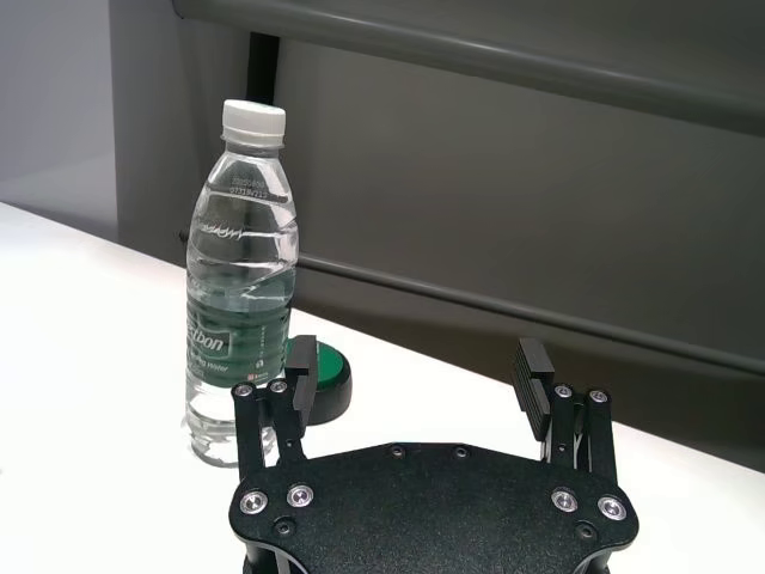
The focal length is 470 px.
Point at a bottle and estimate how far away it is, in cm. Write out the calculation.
Position in the image: (240, 288)
Edges: (186, 282), (294, 284)
Size in the image = √((294 - 186)² + (284 - 282)²) = 108 px
True size ≈ 6.0 cm
Depth = focal length × true size / size in the image = 470 × 6.0 / 108 = 26.1 cm
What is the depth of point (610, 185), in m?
0.807
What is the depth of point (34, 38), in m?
0.542
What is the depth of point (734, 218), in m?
0.784
